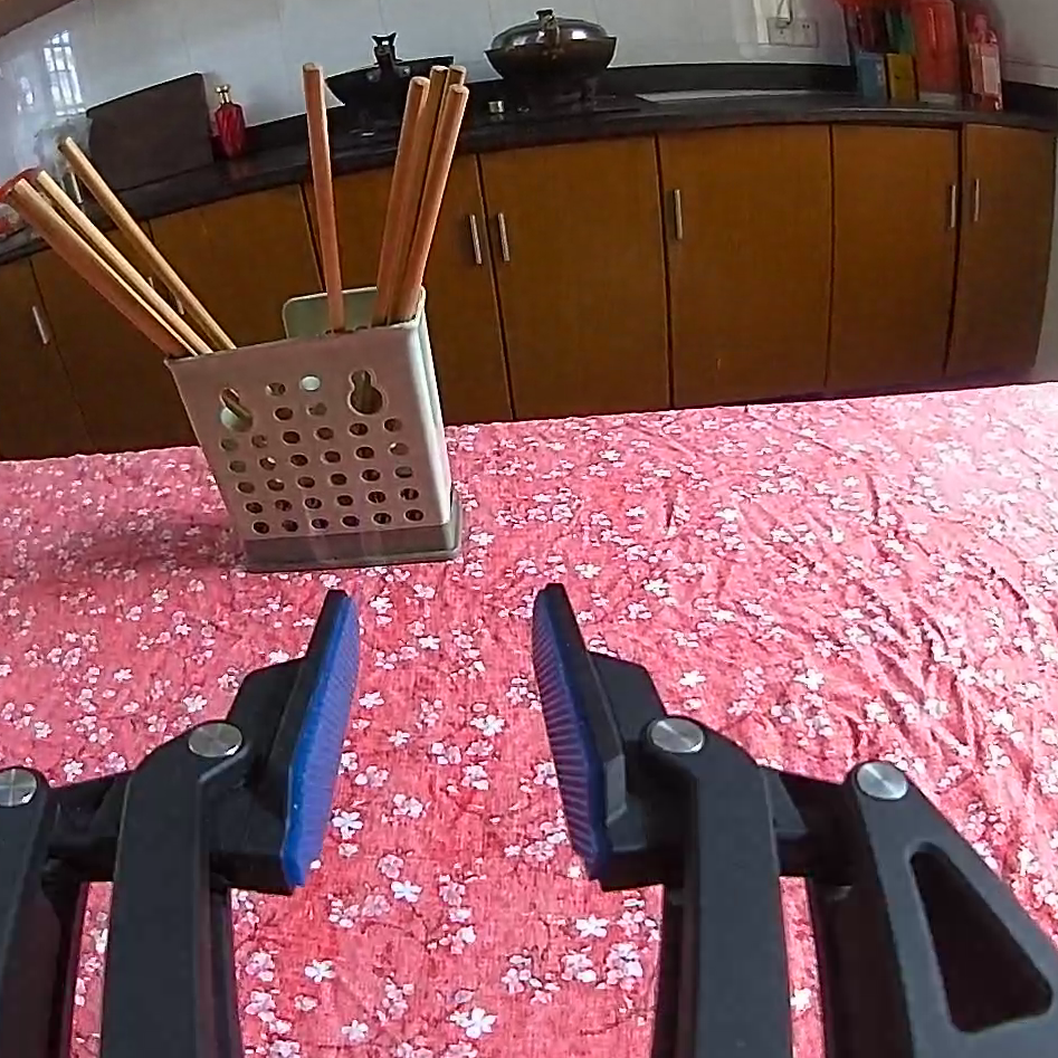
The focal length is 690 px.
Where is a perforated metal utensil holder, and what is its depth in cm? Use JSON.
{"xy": [321, 431], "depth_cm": 35.3}
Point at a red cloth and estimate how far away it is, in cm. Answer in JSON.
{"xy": [1028, 598], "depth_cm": 26.1}
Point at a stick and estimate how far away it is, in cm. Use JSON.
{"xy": [72, 154], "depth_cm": 25.1}
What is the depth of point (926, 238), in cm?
132.1
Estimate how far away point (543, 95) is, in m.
1.500
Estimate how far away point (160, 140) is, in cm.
180.5
